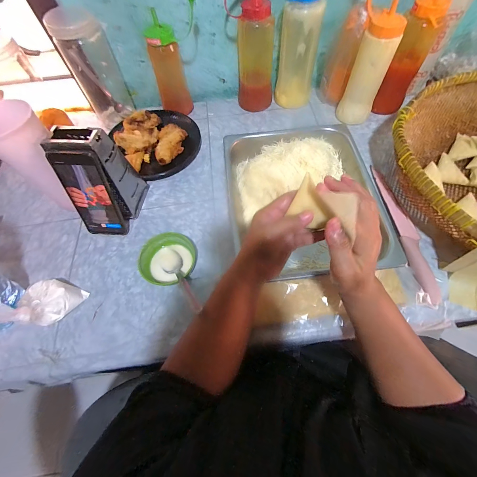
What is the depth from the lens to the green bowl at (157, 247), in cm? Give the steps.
Opposite edges: (138, 259), (197, 259)
Physical span across the view: about 10.3 cm
Span in pixels = 197 - 138 = 59 px
Focal length: about 240 px
Distance from the camera = focal length * physical span / span in pixels = 240 * 10.3 / 59 = 41.9 cm
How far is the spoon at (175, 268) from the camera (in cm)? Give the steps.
Opposite edges: (163, 249), (201, 311)
Physical span across the view: about 11.8 cm
Span in pixels = sqrt((201 - 163)^2 + (311 - 249)^2) = 73 px
Distance from the camera = focal length * physical span / span in pixels = 240 * 11.8 / 73 = 38.8 cm
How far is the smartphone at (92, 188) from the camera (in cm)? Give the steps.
Opposite edges: (67, 151), (114, 234)
Physical span across the view: about 16.7 cm
Span in pixels = sqrt((114 - 67)^2 + (234 - 151)^2) = 95 px
Distance from the camera = focal length * physical span / span in pixels = 240 * 16.7 / 95 = 42.2 cm
